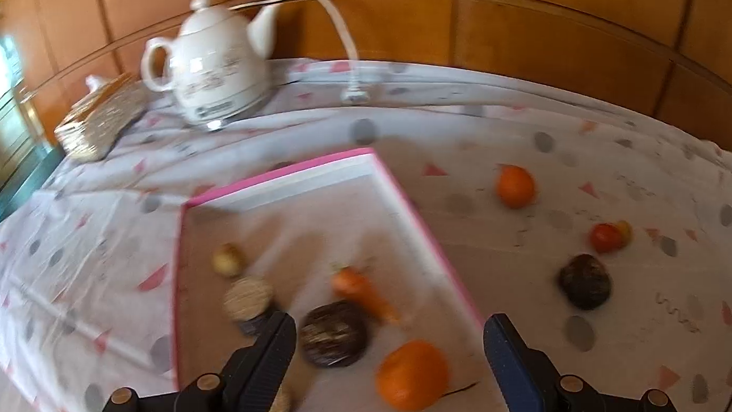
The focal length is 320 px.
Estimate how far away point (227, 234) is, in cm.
26.4
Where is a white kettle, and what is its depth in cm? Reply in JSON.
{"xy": [220, 78], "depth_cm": 35.6}
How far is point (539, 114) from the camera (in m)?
0.361
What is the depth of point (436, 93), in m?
0.432
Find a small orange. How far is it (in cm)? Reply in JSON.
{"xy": [413, 375], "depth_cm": 15.5}
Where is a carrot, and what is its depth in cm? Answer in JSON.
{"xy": [352, 285], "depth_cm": 21.0}
